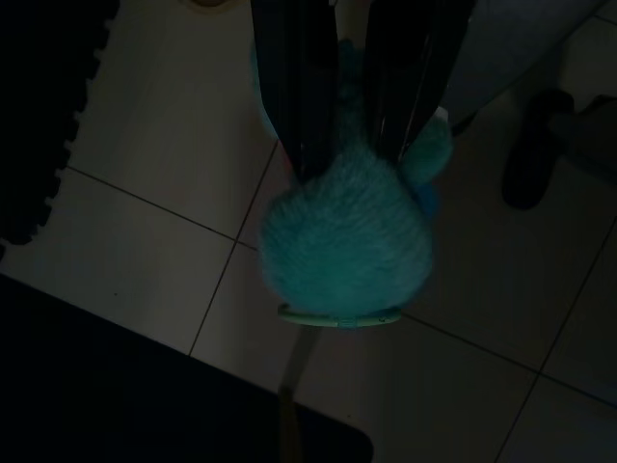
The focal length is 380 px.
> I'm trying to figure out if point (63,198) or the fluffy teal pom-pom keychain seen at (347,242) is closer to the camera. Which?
The fluffy teal pom-pom keychain seen at (347,242), it seems.
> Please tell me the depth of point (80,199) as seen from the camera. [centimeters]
Roughly 73.8cm from the viewpoint.
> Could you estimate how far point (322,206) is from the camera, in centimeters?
8.9cm or so.
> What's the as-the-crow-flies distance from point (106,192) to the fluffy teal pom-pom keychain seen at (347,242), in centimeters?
I'd say 75.1cm.
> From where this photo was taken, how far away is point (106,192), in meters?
Maybe 0.726m.
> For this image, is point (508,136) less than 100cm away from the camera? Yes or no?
yes
